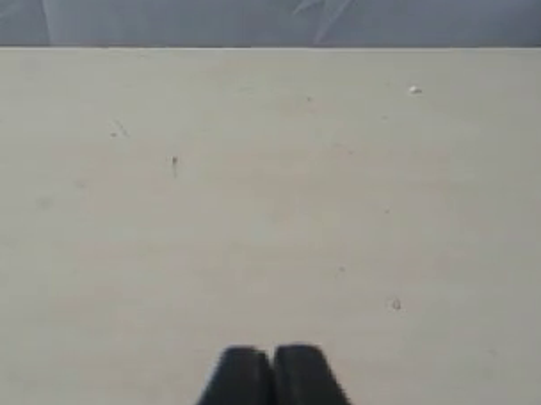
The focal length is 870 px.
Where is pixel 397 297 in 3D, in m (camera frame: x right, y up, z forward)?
(0.062, -0.046, 0.428)

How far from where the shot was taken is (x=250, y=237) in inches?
18.58

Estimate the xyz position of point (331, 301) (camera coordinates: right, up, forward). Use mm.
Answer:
(30, -48, 427)

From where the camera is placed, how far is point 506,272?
0.444 meters

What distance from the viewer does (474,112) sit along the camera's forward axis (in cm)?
59.3

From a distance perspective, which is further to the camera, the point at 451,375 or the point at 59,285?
the point at 59,285

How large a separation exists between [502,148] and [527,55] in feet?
0.506

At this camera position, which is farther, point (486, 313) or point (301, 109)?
point (301, 109)

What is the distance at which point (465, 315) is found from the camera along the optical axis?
417 millimetres

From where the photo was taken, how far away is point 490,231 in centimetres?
47.4

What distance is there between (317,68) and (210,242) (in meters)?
0.234

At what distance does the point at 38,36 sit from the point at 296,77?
30.0 cm

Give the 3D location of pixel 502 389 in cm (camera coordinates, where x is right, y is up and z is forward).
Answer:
(9.9, -8.0, 37.6)

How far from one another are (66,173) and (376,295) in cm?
21.3

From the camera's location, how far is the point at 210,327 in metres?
0.411

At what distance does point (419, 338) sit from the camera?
1.322 feet

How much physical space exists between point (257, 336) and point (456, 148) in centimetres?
21.5

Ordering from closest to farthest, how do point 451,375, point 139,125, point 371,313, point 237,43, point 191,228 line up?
point 451,375
point 371,313
point 191,228
point 139,125
point 237,43

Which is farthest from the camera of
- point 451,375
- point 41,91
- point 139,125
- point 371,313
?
point 41,91

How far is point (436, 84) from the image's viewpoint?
631 mm

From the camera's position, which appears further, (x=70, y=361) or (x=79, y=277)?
(x=79, y=277)

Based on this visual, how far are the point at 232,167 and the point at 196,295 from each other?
0.409 feet

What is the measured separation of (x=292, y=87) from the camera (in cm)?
63.1
